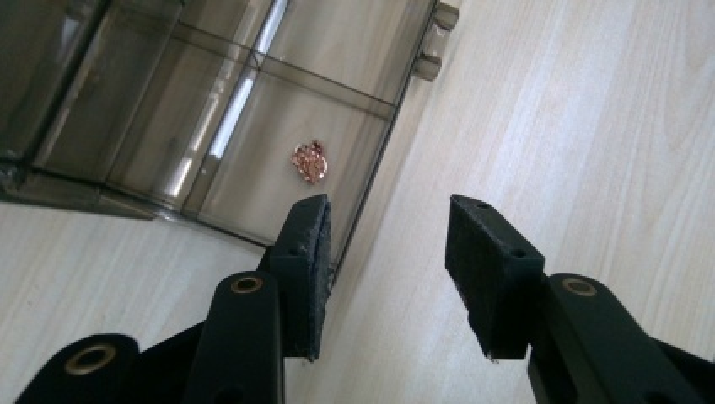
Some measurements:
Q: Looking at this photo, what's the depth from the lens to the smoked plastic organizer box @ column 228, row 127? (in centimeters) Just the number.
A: 16.8
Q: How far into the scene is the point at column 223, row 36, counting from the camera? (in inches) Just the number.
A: 6.8
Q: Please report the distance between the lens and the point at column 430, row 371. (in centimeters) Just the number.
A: 16.0
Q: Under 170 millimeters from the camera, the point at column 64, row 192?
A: yes
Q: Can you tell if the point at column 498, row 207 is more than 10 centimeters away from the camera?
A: yes
